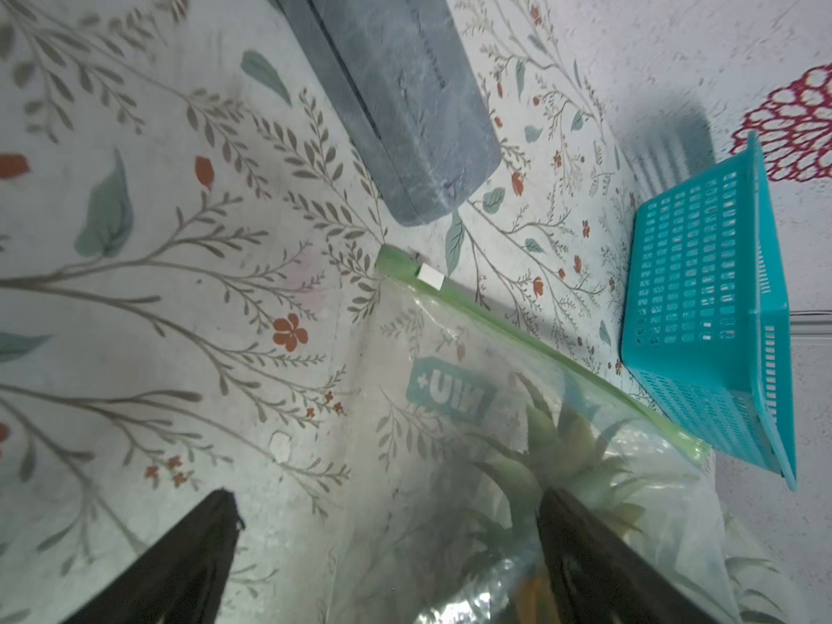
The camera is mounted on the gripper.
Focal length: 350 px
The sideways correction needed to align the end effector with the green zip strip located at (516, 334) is 2.7 inches right.
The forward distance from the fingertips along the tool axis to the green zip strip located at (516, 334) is 4.4 inches.
